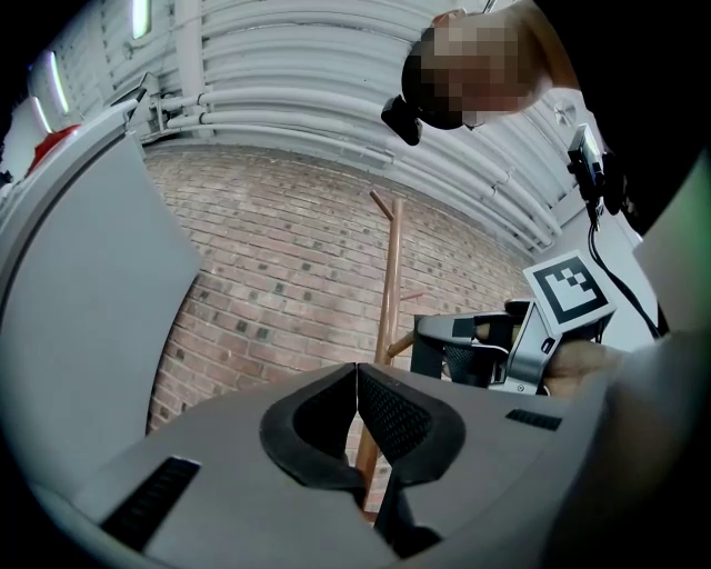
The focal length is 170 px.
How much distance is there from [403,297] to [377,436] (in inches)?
10.38

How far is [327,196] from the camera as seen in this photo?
864 millimetres

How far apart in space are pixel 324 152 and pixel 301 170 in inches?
12.77

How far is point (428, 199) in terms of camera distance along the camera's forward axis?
45.26 inches

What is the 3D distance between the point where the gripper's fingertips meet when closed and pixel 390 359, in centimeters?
16.3

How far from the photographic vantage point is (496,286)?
939 mm

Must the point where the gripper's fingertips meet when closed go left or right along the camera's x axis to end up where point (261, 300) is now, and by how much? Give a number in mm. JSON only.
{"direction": "left", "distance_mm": 347}

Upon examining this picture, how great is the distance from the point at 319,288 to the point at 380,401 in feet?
1.874

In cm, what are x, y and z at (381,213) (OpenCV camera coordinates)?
(14.3, -39.7, 91.1)

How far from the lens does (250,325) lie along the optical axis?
1.676 feet

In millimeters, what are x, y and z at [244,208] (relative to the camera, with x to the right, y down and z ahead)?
(-548, -369, 696)

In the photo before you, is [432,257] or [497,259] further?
[497,259]

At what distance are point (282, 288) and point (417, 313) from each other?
55.4cm

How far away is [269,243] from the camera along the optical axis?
0.651m

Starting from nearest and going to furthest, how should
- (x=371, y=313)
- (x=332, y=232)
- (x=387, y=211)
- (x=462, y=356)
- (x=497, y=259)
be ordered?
(x=462, y=356) → (x=387, y=211) → (x=371, y=313) → (x=332, y=232) → (x=497, y=259)

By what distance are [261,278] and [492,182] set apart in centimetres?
159.0

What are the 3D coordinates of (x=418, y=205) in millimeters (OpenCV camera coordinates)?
(430, -548, 1071)

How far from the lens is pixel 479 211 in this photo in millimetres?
1198

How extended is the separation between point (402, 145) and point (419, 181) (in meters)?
0.331

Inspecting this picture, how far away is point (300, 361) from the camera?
0.507 m

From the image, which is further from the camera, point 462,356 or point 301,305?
point 301,305

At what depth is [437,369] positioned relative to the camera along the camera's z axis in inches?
7.03

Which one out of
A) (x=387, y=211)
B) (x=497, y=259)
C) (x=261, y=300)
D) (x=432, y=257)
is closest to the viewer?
(x=387, y=211)

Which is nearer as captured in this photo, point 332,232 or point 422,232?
point 332,232

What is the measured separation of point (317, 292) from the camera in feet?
2.026

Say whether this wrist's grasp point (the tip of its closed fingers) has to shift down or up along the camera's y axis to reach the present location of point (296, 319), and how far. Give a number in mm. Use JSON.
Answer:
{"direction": "down", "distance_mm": 73}

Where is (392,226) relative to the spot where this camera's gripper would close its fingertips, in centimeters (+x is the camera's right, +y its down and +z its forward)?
(8.0, -19.3, 28.1)
